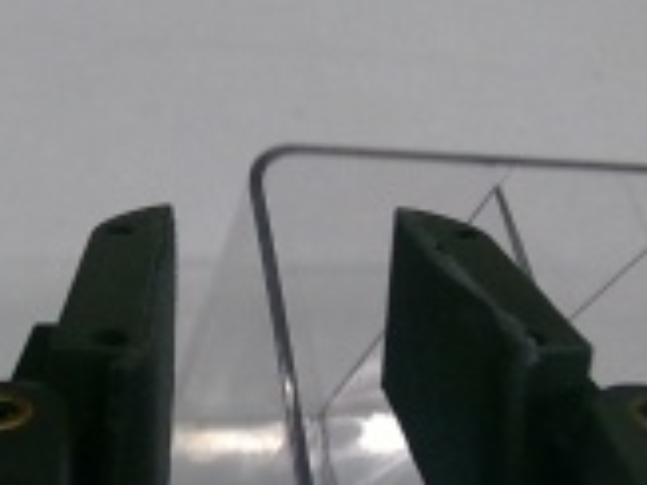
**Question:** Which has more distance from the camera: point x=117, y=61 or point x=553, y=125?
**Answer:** Point x=553, y=125.

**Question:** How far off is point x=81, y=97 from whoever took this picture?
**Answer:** Around 10.0 in.

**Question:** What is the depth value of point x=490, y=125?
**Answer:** Around 11.8 in.

